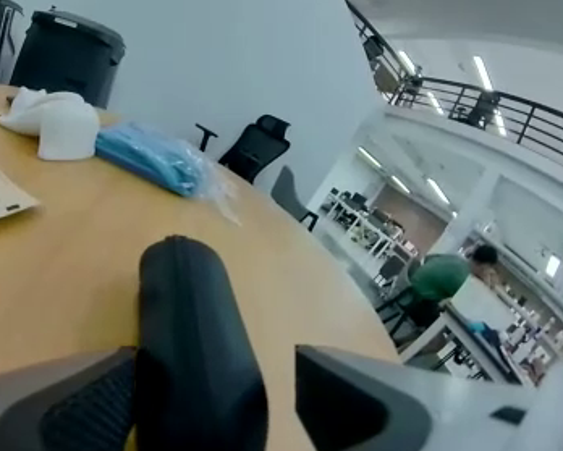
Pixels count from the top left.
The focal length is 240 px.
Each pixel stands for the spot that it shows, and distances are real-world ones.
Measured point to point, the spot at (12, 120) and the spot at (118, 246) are 0.262 m apart.
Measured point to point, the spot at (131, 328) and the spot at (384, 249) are 7.893 m apart.
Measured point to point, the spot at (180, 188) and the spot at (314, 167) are 2.519 m apart.
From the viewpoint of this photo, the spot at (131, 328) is 0.128 m away.
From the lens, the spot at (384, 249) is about 7.324 m away.
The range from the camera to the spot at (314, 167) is 2.732 m.
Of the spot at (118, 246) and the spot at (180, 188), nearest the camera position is the spot at (118, 246).
